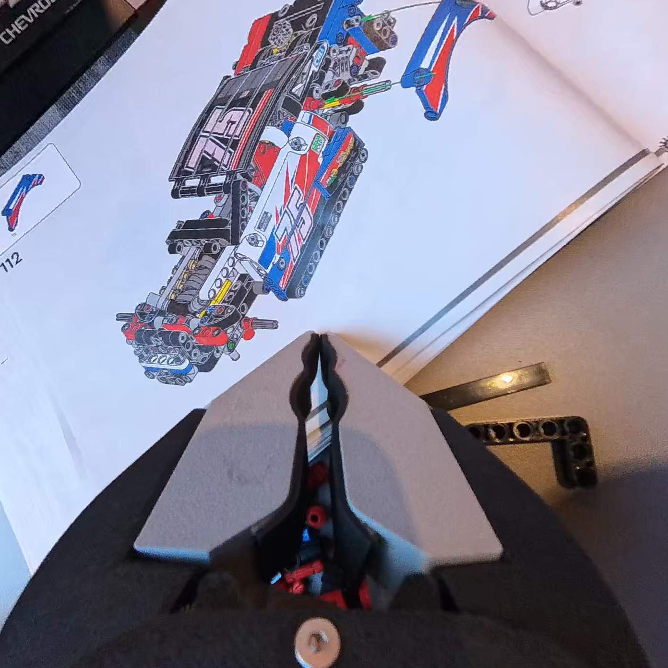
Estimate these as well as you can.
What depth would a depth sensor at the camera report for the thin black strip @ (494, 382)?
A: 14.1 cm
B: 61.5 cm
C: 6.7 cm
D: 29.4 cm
A: 14.1 cm
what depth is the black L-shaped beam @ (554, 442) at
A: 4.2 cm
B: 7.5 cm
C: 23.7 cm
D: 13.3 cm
D: 13.3 cm
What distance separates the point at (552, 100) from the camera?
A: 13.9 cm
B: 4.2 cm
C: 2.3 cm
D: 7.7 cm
A: 13.9 cm
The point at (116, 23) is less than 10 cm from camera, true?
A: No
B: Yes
A: No
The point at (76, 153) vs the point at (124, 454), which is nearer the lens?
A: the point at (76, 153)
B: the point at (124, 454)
B: the point at (124, 454)
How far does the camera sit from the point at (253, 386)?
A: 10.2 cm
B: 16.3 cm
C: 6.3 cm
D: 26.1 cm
A: 10.2 cm
